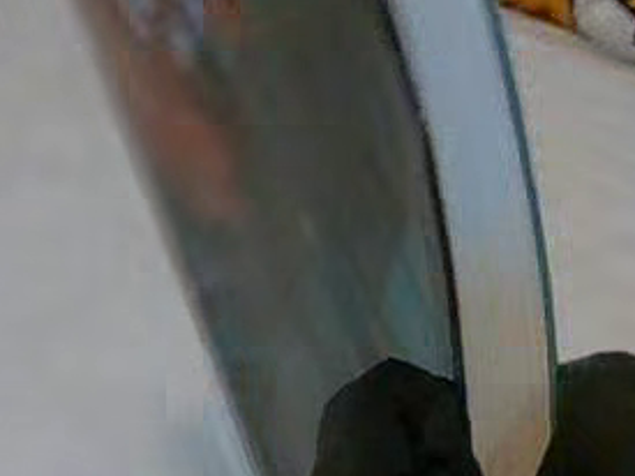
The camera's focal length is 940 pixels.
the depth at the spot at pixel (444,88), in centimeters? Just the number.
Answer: 7.5
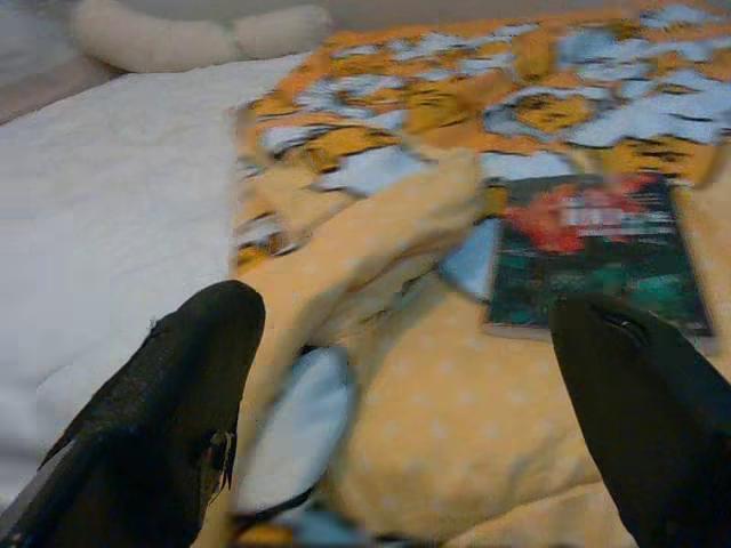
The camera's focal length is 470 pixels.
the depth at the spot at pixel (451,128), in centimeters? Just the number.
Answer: 62.1
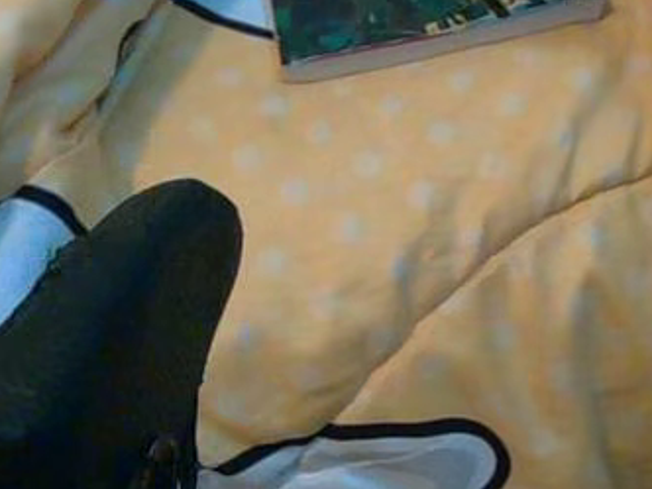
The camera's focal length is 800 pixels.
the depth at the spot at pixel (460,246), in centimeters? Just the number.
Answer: 29.7
